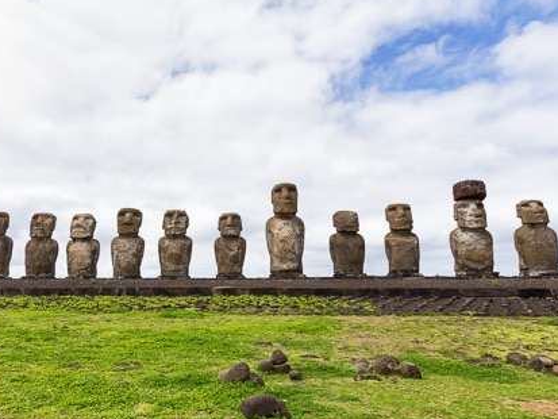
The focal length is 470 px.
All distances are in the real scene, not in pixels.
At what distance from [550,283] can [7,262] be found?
16440mm

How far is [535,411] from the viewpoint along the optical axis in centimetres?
316

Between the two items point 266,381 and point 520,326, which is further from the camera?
point 520,326

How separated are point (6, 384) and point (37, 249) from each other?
13.8 meters

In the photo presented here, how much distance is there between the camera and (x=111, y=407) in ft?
9.00

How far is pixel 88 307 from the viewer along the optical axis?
31.5ft

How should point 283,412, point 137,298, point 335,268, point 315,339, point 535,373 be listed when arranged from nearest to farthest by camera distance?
1. point 283,412
2. point 535,373
3. point 315,339
4. point 137,298
5. point 335,268

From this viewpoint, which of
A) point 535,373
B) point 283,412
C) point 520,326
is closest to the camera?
point 283,412

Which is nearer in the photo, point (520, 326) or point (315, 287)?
point (520, 326)

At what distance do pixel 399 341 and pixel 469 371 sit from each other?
1548mm

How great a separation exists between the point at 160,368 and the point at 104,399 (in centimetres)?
105

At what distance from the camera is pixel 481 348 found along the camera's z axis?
5.56 m

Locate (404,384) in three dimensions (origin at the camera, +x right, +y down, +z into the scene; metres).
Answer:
(0.95, 1.37, 3.75)

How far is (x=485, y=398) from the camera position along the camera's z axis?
3445mm

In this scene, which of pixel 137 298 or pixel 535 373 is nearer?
pixel 535 373

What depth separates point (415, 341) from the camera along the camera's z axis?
19.2ft

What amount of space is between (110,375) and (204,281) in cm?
995

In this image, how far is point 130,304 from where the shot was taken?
10006mm

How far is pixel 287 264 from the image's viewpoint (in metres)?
14.7

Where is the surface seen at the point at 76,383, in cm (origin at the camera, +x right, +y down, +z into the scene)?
(-148, 127, 322)

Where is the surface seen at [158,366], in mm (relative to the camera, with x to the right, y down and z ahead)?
(-1052, 1381, 3958)

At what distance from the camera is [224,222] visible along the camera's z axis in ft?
49.0

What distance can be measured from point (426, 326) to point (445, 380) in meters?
3.32
